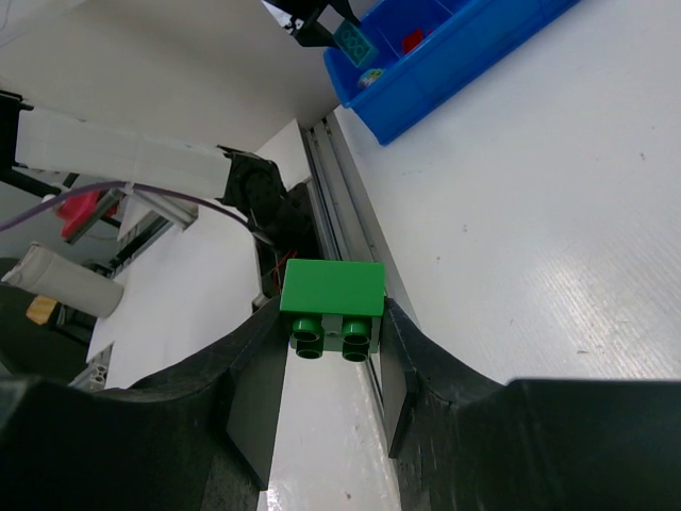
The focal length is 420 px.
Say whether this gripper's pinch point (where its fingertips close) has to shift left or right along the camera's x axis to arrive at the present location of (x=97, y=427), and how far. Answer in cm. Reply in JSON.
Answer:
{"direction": "left", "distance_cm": 2.0}

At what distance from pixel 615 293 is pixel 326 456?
282 millimetres

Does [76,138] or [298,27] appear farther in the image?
[298,27]

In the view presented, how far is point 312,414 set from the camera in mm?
418

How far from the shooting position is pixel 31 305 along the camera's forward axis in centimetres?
213.6

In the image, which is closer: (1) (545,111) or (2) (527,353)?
(2) (527,353)

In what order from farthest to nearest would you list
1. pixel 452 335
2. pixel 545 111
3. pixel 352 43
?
1. pixel 352 43
2. pixel 545 111
3. pixel 452 335

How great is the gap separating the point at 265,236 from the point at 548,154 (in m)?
0.340

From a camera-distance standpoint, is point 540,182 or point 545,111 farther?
point 545,111

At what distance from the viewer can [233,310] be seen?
60.5 cm

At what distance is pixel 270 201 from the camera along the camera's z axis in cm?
50.7

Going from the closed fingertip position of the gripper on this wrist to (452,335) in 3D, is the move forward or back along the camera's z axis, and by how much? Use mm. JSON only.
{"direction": "forward", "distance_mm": 225}

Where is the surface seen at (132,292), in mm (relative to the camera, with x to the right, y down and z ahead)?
(-450, 82, 859)

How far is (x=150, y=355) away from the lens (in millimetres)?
683

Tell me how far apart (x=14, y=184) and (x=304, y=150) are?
1084 mm

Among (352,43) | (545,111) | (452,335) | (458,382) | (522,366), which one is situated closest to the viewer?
(458,382)

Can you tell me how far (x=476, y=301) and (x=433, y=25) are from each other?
483mm

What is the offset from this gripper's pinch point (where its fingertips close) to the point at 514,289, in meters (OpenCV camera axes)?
(0.148, 0.012, 0.211)

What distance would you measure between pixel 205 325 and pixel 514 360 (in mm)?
459

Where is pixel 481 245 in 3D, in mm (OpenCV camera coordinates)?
(127, -7, 402)

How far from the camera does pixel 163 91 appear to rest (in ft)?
2.285

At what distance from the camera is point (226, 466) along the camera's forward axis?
75mm

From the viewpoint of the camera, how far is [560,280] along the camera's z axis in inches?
13.34

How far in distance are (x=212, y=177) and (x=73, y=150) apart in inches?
5.20

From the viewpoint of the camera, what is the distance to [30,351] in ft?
5.085

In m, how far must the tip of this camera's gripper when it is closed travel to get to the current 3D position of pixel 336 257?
0.377

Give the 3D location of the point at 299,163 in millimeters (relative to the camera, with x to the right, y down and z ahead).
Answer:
(-83, -146, 687)
